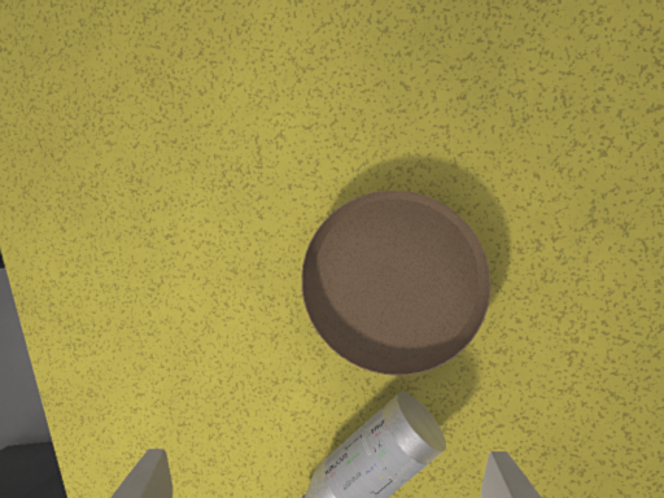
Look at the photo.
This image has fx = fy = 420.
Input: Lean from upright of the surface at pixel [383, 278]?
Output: 90 degrees
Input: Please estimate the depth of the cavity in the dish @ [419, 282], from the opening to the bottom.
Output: 0.6 inches
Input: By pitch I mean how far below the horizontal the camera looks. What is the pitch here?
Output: 76 degrees
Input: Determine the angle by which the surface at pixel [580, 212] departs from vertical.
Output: 90 degrees
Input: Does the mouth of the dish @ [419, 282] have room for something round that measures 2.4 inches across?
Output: Yes
